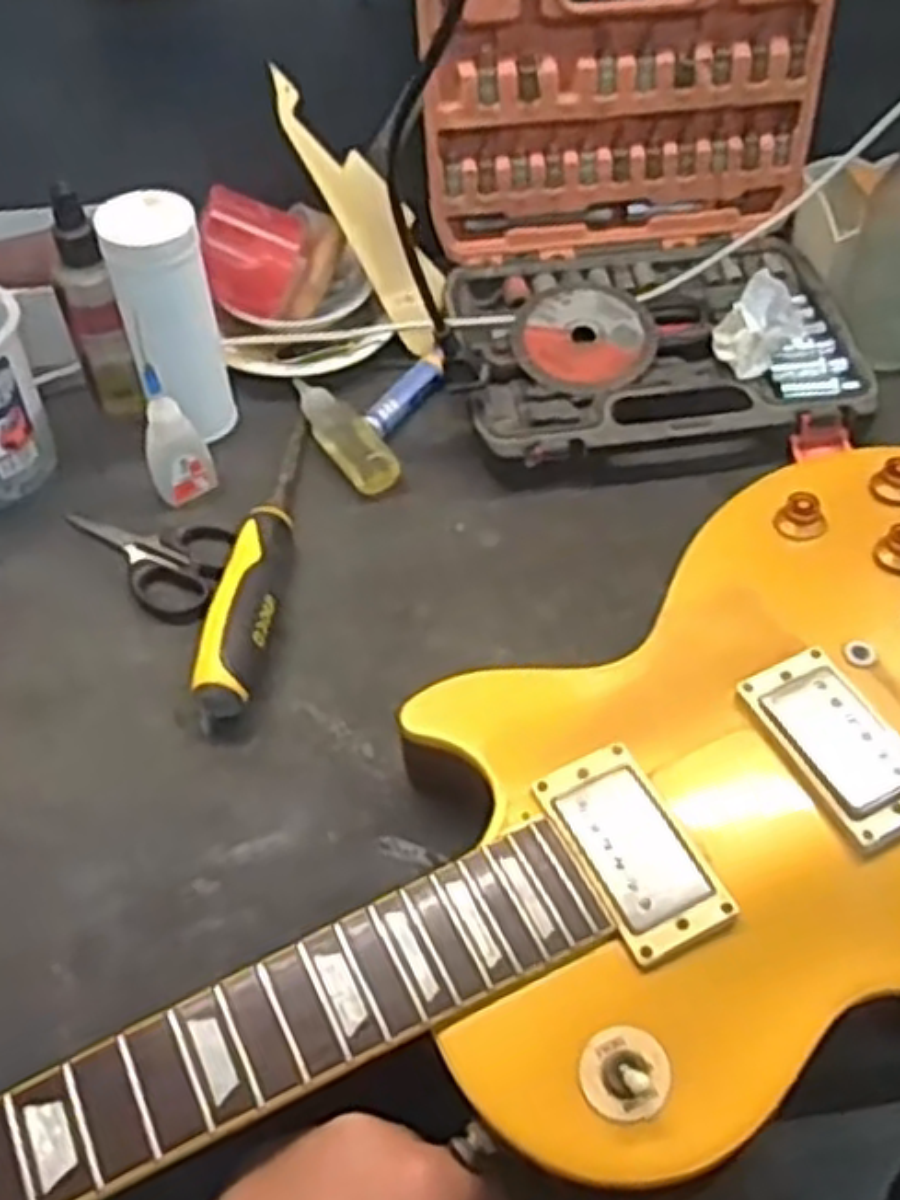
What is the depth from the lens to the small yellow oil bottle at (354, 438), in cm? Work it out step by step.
Edge pixels: (295, 379), (390, 491)
Real size parallel to the image plane ~ 8.8 cm
Apparent size = sqrt((390 - 295)**2 + (491 - 379)**2) = 147 px
Focal length ~ 1140 px
Depth = focal length * real size / apparent size = 1140 * 8.8 / 147 = 68.2 cm
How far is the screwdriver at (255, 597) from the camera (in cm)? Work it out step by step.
Edge pixels: (301, 422), (215, 736)
Real size parallel to the image plane ~ 17.6 cm
Apparent size = sqrt((301 - 215)**2 + (736 - 422)**2) = 326 px
Depth = focal length * real size / apparent size = 1140 * 17.6 / 326 = 61.5 cm
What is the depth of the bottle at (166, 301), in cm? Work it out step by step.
Edge pixels: (137, 189), (213, 445)
Real size parallel to the image plane ~ 14.9 cm
Apparent size = sqrt((213 - 137)**2 + (445 - 189)**2) = 267 px
Depth = focal length * real size / apparent size = 1140 * 14.9 / 267 = 63.6 cm
